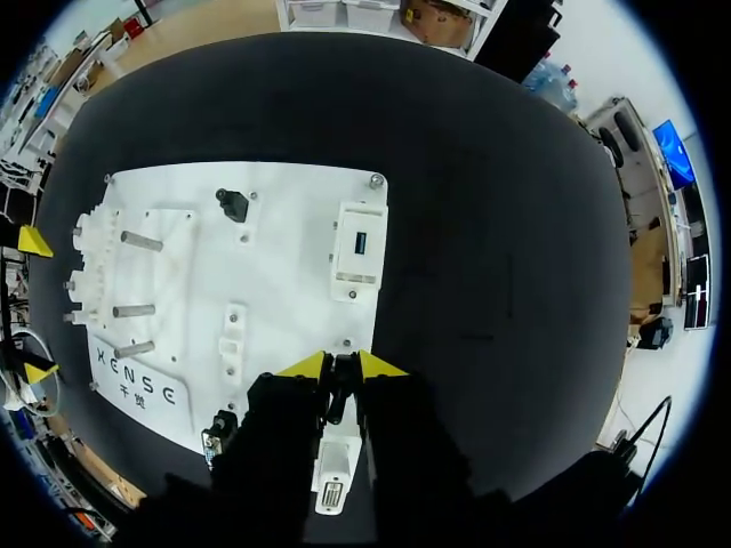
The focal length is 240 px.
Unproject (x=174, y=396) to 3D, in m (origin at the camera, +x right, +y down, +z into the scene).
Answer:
(-0.147, 0.107, 0.137)

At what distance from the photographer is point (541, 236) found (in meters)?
0.180

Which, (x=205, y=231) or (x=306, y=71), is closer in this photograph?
(x=205, y=231)

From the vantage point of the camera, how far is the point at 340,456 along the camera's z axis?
107 millimetres

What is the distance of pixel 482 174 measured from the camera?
181 mm

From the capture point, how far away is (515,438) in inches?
6.35

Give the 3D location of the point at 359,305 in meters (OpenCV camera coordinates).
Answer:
(0.004, 0.024, 0.153)

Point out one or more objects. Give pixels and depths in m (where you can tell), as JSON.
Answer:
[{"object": "Ethernet cable", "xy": [338, 395]}, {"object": "white socket block", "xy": [336, 464], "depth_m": 0.099}]

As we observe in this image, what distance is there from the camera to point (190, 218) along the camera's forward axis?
14.9 cm

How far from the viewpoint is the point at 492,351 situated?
0.551 ft

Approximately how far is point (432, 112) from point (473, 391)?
0.250 meters

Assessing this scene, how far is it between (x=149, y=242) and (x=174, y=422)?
155 millimetres

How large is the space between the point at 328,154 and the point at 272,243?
3.19 inches

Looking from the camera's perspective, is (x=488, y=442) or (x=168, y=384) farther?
(x=488, y=442)

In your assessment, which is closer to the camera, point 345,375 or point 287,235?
point 345,375

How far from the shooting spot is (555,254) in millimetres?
180

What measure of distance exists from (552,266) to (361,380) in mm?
222

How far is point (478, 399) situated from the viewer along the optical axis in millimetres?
163
